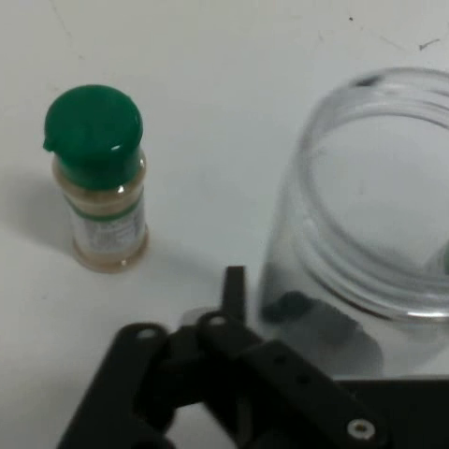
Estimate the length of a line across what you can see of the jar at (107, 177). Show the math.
True size ≈ 3.6 cm
Edge pixels: (57, 182), (144, 174)
Size in the image = √((144 − 57)² + (182 − 174)²) = 87 px
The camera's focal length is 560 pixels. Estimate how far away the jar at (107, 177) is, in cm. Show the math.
Distance from the camera = focal length × true size / size in the image = 560 × 3.6 / 87 = 23.2 cm
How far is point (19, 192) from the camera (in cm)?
31.2
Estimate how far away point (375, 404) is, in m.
0.111
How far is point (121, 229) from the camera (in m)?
0.265
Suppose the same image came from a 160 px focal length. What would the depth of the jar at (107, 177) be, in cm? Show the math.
Distance from the camera = focal length × true size / size in the image = 160 × 3.6 / 87 = 6.6 cm
